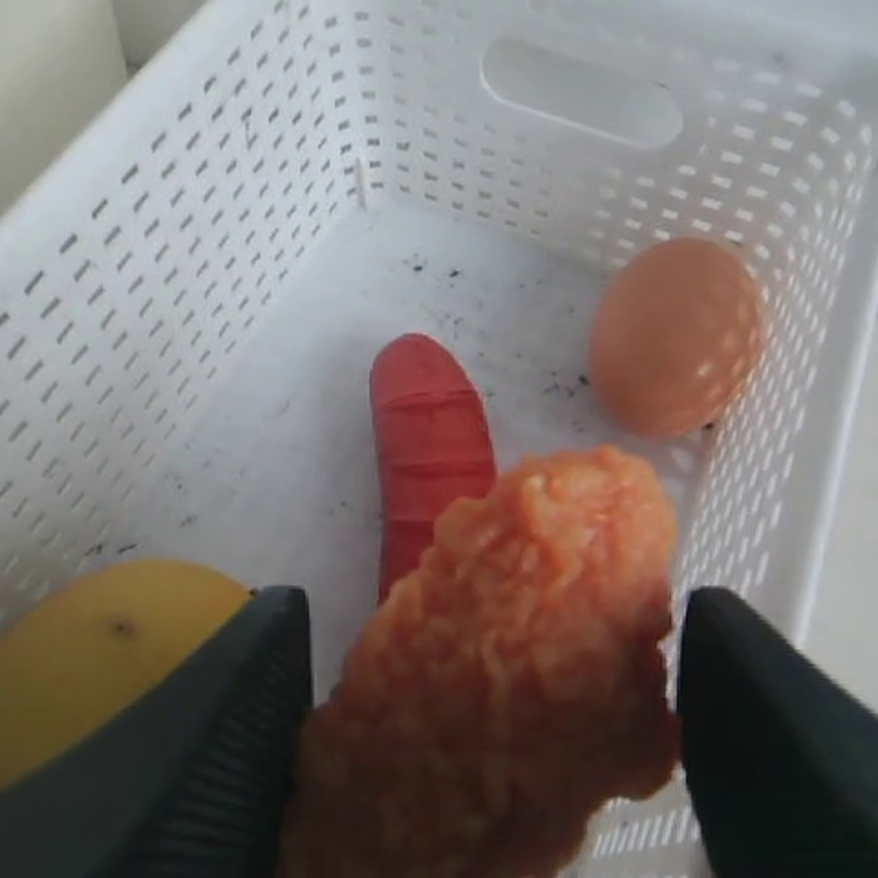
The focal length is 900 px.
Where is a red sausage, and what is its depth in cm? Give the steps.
Position in the image: (425, 447)
Endpoints: (380, 468), (495, 464)
Apparent size = sqrt((495 - 380)^2 + (468 - 464)^2) = 115 px
Physical size ≈ 2.7 cm
Distance = focal length * physical size / apparent size = 900 * 2.7 / 115 = 21.1 cm
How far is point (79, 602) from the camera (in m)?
0.164
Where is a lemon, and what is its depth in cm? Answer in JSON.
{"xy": [85, 666], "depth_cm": 15.2}
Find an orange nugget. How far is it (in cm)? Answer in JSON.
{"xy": [513, 677], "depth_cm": 9.2}
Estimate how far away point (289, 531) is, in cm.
21.9
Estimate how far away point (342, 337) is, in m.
0.249
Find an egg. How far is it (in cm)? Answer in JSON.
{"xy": [677, 335], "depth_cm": 21.3}
